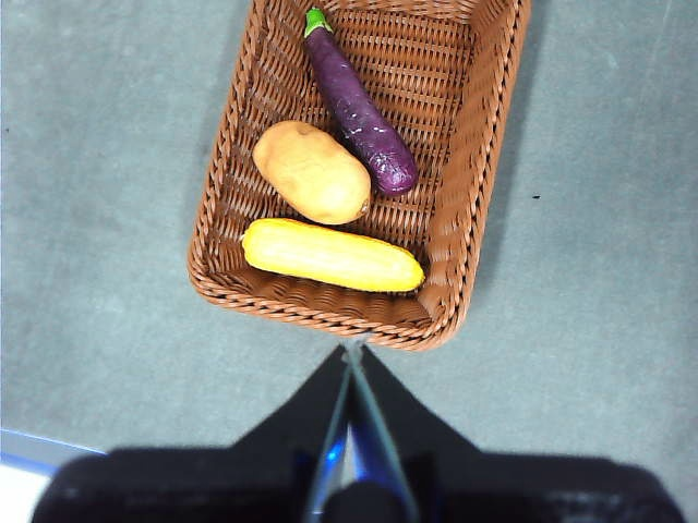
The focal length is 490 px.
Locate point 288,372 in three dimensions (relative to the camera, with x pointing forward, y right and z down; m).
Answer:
(0.385, -0.054, 0.088)

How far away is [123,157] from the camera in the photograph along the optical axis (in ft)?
1.382

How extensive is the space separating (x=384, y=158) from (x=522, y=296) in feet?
0.487

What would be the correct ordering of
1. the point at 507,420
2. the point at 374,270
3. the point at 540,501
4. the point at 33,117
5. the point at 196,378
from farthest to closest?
1. the point at 33,117
2. the point at 196,378
3. the point at 507,420
4. the point at 374,270
5. the point at 540,501

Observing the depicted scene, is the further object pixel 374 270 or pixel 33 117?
pixel 33 117

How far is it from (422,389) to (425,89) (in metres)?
0.235

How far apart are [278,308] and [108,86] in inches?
10.65

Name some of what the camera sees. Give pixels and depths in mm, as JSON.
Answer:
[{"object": "tan potato", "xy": [313, 170], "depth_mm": 325}, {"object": "dark grey table", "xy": [110, 218], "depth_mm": 416}, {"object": "yellow corn cob", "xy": [333, 256], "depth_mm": 339}, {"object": "purple eggplant", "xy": [359, 106], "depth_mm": 348}, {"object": "brown woven basket", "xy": [471, 163], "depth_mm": 334}]

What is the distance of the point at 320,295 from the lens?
0.349 metres

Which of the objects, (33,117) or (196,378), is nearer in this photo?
(196,378)

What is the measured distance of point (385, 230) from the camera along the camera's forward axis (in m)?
0.380

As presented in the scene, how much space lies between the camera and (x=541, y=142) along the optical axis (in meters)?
0.385

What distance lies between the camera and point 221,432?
1.258 ft

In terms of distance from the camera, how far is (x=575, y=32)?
39.2 cm

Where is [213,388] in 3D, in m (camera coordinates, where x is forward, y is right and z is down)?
(0.389, -0.114, 0.102)

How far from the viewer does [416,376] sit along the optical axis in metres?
0.374

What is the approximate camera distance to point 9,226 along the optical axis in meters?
0.425

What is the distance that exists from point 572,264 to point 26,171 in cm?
46.0
